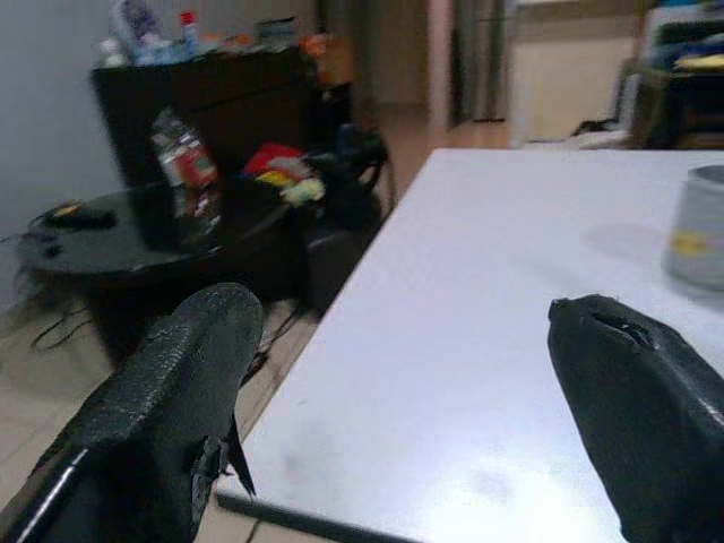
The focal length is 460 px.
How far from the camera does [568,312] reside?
9.3 cm

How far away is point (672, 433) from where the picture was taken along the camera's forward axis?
0.064 m

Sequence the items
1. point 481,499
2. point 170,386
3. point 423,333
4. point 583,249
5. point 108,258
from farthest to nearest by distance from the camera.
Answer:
point 108,258, point 583,249, point 423,333, point 481,499, point 170,386

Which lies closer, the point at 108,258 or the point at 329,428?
the point at 329,428

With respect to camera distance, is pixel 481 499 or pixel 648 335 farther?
pixel 481 499

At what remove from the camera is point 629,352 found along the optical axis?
0.240ft

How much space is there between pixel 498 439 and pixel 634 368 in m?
0.186

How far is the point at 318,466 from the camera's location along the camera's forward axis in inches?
9.36

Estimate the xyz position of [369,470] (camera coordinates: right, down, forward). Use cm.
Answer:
(0.2, 9.9, 23.3)

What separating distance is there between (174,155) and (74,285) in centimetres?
54.7

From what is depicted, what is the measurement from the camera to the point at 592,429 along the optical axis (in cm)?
8.5

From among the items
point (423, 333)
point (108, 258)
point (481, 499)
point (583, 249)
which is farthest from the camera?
point (108, 258)

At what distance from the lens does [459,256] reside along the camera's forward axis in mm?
425

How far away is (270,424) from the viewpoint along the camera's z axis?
264mm

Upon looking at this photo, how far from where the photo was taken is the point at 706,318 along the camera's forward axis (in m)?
0.319

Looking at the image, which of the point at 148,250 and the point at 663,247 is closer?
the point at 663,247

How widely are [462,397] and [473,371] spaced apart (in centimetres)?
2.4

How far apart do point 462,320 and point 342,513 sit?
0.166 metres

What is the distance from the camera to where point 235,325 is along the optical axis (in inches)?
3.43

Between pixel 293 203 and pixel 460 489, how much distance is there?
1.074 meters

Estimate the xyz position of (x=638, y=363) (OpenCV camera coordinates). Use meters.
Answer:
(0.042, 0.014, 0.071)

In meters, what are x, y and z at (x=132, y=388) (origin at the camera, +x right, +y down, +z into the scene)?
(-0.031, 0.015, 0.061)

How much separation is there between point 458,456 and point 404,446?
0.028 metres
